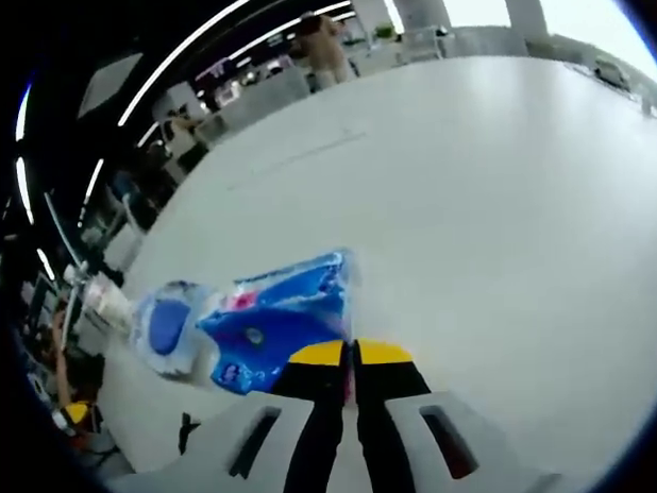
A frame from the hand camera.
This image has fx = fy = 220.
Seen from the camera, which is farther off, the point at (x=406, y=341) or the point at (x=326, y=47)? The point at (x=326, y=47).
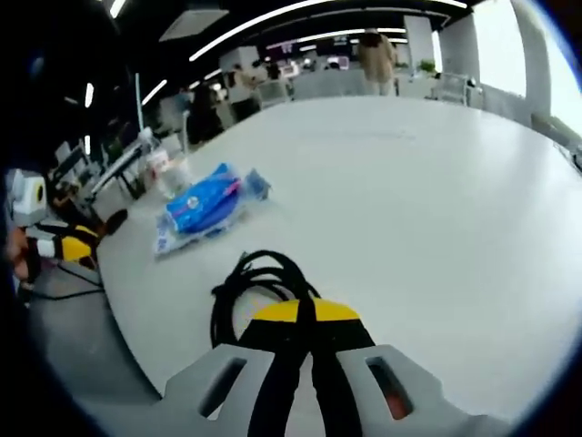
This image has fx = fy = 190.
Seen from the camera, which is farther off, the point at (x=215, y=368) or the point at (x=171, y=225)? The point at (x=171, y=225).
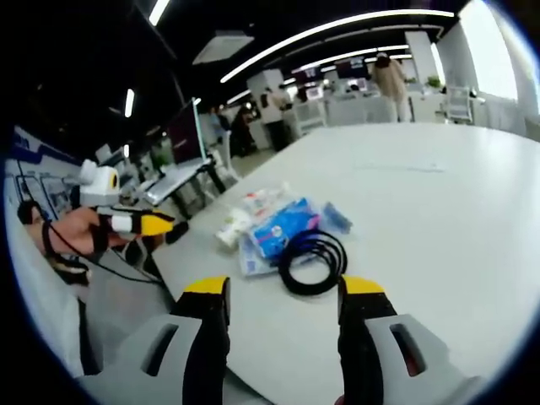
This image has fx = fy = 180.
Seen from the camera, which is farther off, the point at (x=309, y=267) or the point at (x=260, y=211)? The point at (x=260, y=211).
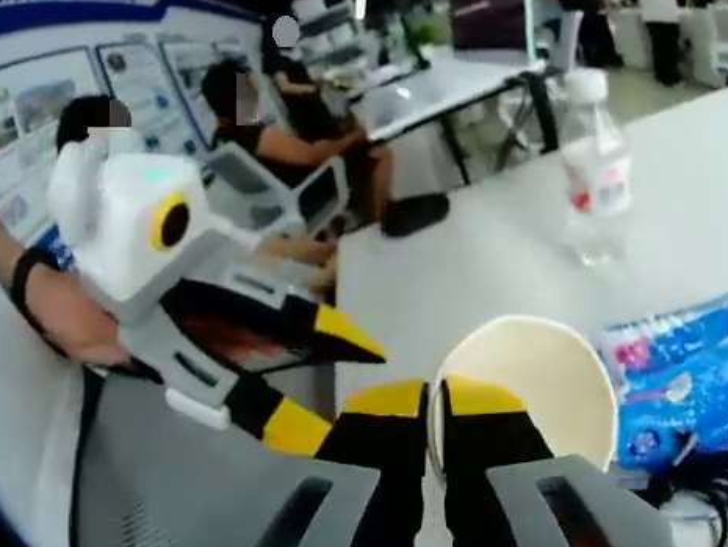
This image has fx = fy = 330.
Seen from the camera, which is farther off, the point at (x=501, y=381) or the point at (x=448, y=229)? The point at (x=448, y=229).
